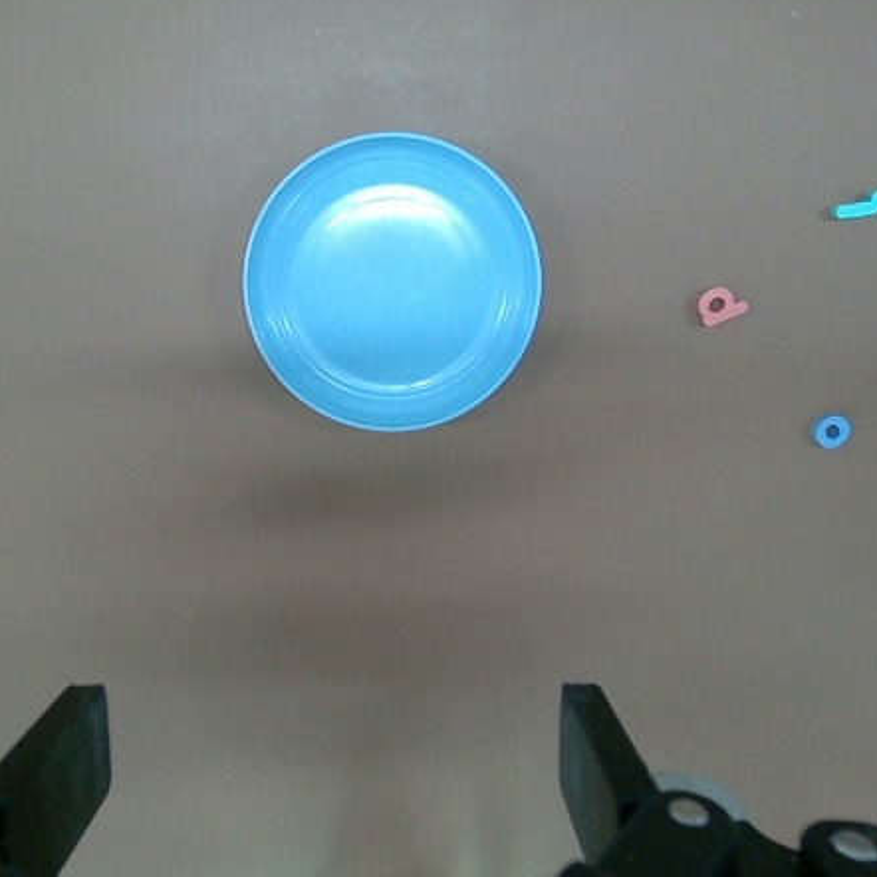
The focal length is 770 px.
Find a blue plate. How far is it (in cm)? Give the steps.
Location: (393, 270)
Edges: (392, 133), (392, 429)
Size in the image = 429 - 133 = 296 px
True size ~ 19.6 cm
Depth = focal length * true size / size in the image = 770 * 19.6 / 296 = 51.0 cm
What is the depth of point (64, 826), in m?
0.131
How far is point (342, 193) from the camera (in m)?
0.508
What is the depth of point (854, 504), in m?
0.577
